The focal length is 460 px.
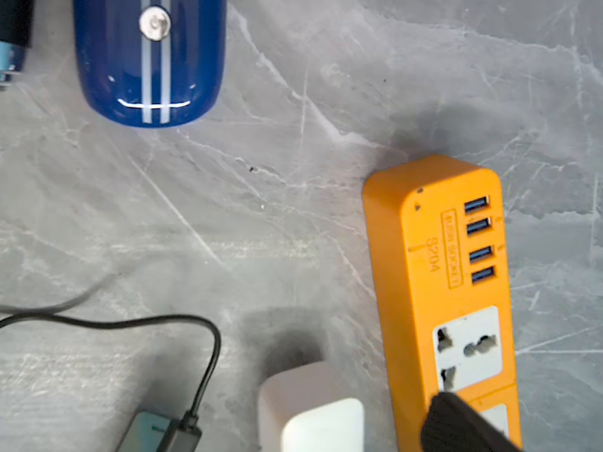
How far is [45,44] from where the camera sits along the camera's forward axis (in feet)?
0.514

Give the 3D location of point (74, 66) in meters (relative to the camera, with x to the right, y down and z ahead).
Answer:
(-0.091, -0.060, 0.163)

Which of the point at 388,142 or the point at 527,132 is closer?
the point at 388,142

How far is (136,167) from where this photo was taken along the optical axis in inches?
7.26

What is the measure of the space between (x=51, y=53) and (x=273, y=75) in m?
0.094

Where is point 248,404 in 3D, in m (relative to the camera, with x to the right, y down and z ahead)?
(-0.029, 0.081, 0.240)

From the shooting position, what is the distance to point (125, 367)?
0.684 ft

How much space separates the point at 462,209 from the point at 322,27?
9.5cm

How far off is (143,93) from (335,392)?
0.149 meters

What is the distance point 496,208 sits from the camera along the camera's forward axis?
0.223 meters

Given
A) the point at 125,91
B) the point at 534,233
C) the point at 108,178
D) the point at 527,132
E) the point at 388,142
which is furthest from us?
the point at 534,233

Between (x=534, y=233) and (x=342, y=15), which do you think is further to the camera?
(x=534, y=233)

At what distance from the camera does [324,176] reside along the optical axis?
22.0 centimetres

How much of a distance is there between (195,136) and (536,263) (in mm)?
200

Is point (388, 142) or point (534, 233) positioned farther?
point (534, 233)

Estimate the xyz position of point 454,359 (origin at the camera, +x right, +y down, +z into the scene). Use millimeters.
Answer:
(66, 55, 237)

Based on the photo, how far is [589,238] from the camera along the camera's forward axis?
0.294 metres

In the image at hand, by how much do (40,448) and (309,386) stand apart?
0.413ft

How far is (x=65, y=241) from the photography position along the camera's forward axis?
0.181 m

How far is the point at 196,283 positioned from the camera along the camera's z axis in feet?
0.690

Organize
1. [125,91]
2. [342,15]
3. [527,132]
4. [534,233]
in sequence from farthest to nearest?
[534,233] > [527,132] > [342,15] > [125,91]

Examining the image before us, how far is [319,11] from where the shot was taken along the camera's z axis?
7.75 inches

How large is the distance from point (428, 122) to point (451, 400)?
15.3cm
